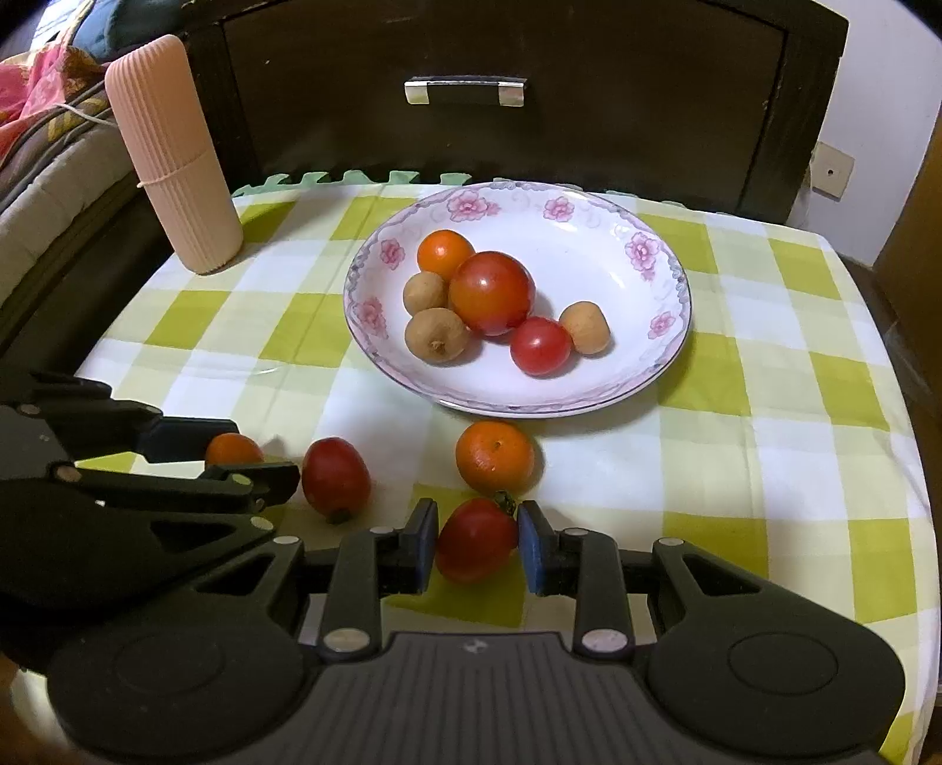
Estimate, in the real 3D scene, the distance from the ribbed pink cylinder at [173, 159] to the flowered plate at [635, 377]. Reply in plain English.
The 3D distance between the ribbed pink cylinder and the flowered plate comes to 306 millimeters.
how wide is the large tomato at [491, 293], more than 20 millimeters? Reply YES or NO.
YES
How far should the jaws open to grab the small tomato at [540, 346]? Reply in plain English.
A grasp on the small tomato at [540, 346] requires a jaw opening of about 28 millimeters.
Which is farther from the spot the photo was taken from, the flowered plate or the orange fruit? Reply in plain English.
Measured from the camera, the farther of the flowered plate and the orange fruit is the orange fruit.
